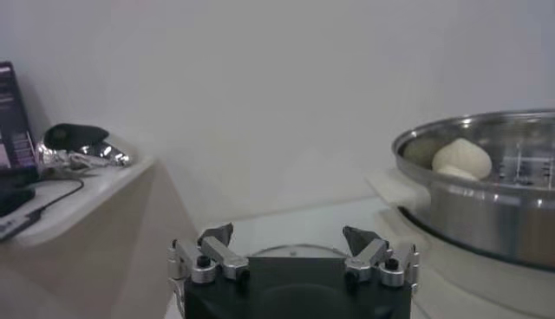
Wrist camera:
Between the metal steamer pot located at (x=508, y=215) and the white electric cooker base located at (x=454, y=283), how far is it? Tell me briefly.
I get 11.2 cm.
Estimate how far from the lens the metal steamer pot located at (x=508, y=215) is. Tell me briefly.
The metal steamer pot located at (x=508, y=215) sits about 23.8 cm away.
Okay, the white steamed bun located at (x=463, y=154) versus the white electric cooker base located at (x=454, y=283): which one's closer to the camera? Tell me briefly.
Pretty sure it's the white electric cooker base.
